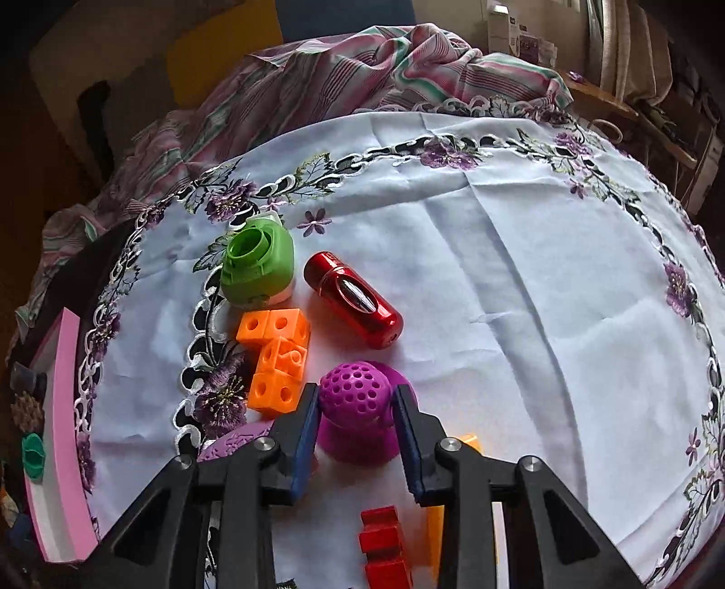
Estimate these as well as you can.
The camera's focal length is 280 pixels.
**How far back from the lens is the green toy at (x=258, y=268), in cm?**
Around 15.7 centimetres.

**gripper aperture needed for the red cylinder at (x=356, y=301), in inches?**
0.9 inches

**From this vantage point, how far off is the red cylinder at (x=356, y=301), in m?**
About 0.148 metres.

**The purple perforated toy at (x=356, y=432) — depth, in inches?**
Depth: 4.7 inches.

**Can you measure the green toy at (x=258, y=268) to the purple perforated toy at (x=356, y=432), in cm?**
It comes to 10.7 centimetres.

